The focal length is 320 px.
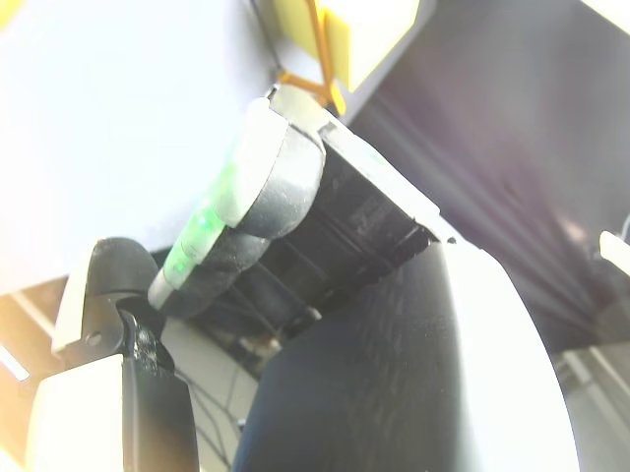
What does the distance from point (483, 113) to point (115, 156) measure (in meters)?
0.815

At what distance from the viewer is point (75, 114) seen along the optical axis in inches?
10.16

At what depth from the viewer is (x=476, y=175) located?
3.016 feet

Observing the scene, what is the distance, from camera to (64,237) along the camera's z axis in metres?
0.342

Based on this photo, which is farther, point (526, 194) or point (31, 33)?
point (526, 194)

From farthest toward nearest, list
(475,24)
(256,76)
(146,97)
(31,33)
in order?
1. (475,24)
2. (256,76)
3. (146,97)
4. (31,33)

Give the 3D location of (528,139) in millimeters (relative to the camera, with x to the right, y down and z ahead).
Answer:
(487, -286, 822)

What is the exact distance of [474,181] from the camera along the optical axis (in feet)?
3.059

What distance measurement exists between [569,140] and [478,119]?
22.1cm

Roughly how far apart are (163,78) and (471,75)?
0.724 meters

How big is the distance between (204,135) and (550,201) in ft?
2.963

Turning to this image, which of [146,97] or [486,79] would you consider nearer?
[146,97]

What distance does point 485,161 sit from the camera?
890 mm

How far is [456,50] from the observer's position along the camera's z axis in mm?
754

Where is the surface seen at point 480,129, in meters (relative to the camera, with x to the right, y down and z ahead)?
(0.375, -0.319, 0.845)

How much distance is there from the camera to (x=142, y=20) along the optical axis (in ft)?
0.816

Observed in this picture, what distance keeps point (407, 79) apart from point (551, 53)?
317mm

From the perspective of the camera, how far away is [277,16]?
14.23 inches

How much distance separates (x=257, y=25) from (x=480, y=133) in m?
0.686

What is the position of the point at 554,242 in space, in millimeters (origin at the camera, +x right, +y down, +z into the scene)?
(650, -27, 965)

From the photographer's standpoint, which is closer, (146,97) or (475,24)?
(146,97)

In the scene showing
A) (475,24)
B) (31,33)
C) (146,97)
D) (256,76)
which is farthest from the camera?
(475,24)

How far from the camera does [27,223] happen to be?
291 mm
